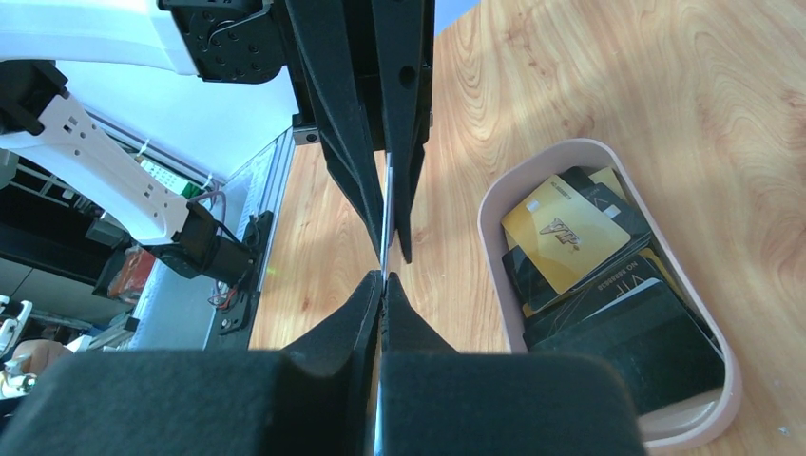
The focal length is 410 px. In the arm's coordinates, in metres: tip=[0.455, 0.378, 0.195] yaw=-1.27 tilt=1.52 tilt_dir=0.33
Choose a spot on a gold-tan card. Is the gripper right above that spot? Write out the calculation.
Gold-tan card: at (566, 235)
Where the gripper would land: (558, 384)
Offset right in the image ≈ 0.036 m
Offset up in the image ≈ 0.083 m
Image right, in the arm's axes = (cos(yaw), sin(yaw)) = (cos(-1.27), sin(-1.27)) = (0.296, -0.955)
Image up, in the arm's axes = (-sin(yaw), cos(yaw)) = (0.955, 0.296)
Move = offset right × image right + offset up × image up = 0.036 × (0.296, -0.955) + 0.083 × (0.955, 0.296) = (0.090, -0.010) m
New position = tip + move = (0.455, 0.378) + (0.090, -0.010) = (0.545, 0.368) m
Distance to move = √(0.090² + (-0.010)²) = 0.091 m
Lined up (within 0.02 m)? 0.091 ≥ 0.02, so no
